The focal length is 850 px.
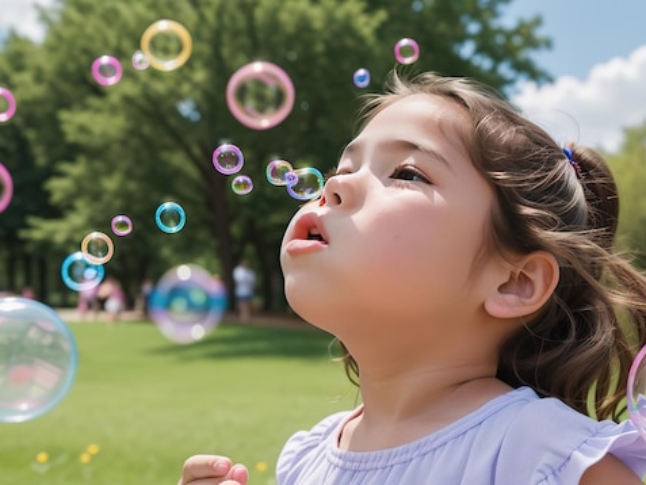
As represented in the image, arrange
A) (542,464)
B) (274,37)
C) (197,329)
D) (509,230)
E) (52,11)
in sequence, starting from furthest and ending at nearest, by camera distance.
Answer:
1. (52,11)
2. (274,37)
3. (197,329)
4. (509,230)
5. (542,464)

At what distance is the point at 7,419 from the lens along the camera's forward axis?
331 cm

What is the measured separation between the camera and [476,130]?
1.97 metres

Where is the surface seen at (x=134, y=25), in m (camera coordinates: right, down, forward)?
(-5.06, -5.85, 23.08)

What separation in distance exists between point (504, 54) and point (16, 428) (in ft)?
73.0

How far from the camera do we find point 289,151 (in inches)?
938

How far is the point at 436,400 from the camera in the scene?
76.2 inches

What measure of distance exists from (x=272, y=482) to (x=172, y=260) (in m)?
39.2

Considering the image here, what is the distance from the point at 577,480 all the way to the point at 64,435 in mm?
6429

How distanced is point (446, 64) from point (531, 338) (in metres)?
23.9

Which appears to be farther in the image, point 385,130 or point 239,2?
point 239,2

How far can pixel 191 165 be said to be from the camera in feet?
95.0

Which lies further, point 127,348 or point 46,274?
point 46,274

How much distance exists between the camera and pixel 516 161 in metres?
2.01

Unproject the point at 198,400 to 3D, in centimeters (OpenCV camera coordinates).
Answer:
(-141, 179, 972)

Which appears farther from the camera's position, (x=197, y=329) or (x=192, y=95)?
(x=192, y=95)

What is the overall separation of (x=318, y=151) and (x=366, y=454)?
21.7 meters

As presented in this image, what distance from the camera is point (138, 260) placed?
144 ft

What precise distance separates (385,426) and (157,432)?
18.7 ft

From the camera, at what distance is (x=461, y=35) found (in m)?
25.6

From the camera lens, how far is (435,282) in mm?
1833

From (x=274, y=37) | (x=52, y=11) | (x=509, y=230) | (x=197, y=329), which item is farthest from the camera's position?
(x=52, y=11)

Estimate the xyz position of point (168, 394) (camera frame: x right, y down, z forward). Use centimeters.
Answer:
(-187, 185, 1039)
